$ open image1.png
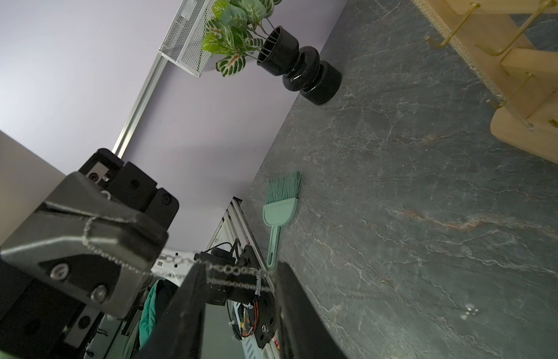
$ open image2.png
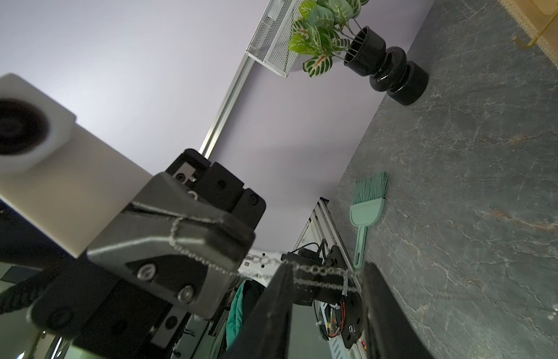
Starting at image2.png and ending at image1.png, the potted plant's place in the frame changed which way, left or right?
Left
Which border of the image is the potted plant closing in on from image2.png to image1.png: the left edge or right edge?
Left edge
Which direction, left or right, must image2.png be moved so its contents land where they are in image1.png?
Left
